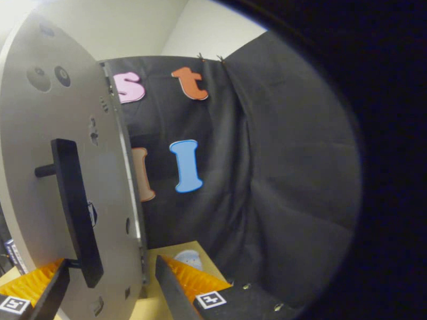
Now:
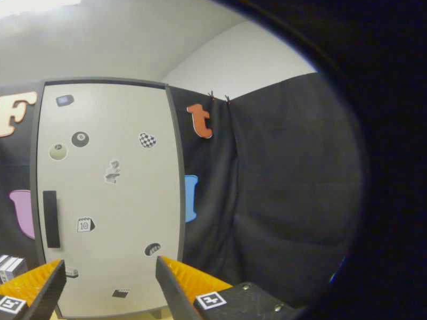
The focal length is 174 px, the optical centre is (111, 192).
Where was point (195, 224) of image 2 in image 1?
[202, 193]
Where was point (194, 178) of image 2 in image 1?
[192, 143]
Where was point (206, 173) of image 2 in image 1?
[208, 136]
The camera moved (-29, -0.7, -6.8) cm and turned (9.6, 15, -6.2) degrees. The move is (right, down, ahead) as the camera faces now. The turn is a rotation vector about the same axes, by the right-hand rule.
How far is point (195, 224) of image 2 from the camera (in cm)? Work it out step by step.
Same point in image 1: (202, 193)
Lens distortion: too large to triangulate
Estimated depth ≈ 97.7 cm
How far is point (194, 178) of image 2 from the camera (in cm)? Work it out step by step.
Same point in image 1: (192, 143)
Lens distortion: too large to triangulate
Estimated depth ≈ 96.7 cm
